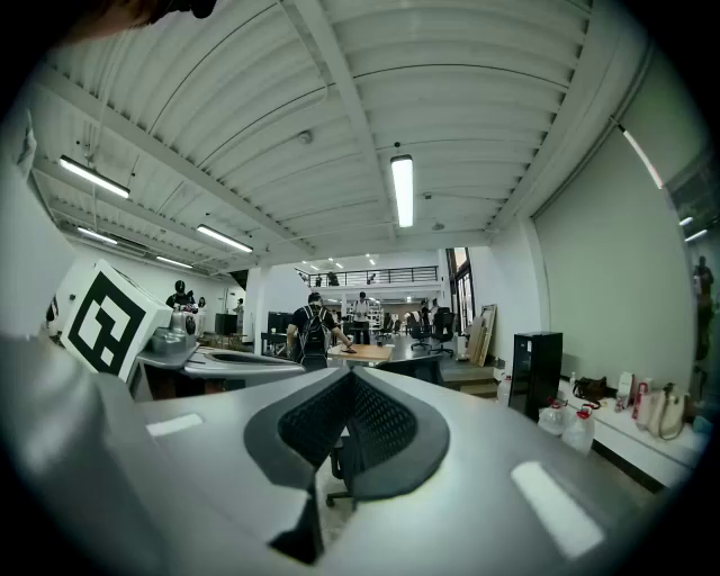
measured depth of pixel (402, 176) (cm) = 142.6
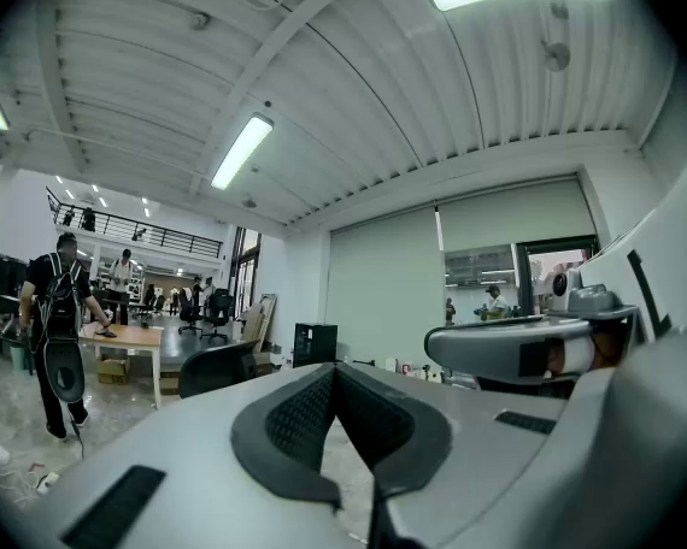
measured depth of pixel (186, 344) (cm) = 275.0
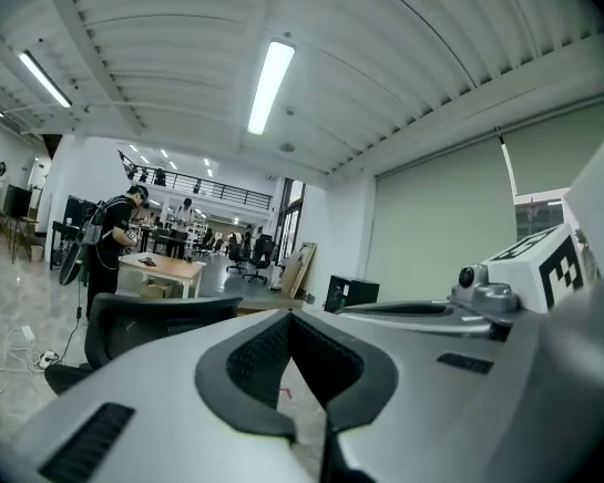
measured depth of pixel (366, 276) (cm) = 240.8
